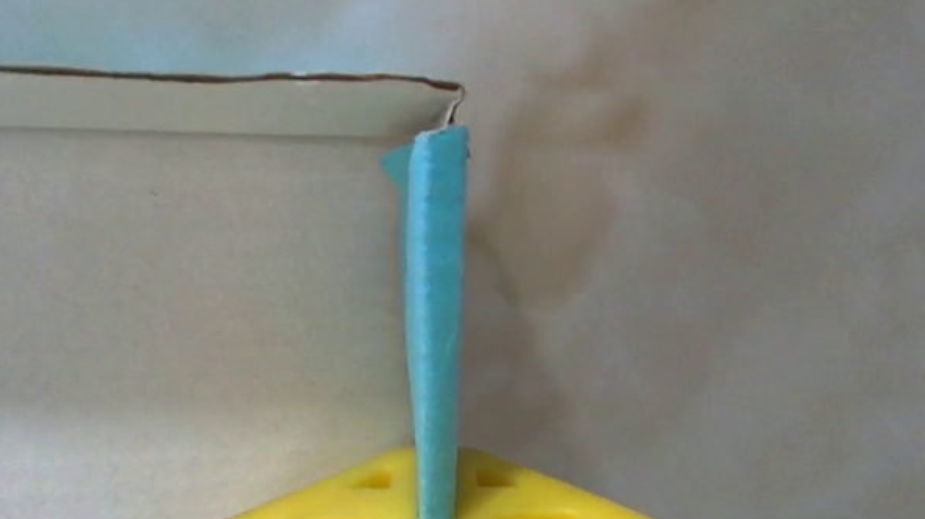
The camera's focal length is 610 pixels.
The in-plane displacement between the gripper axis and the cardboard box at (167, 325) amounts to 4 centimeters to the left and 2 centimeters up.
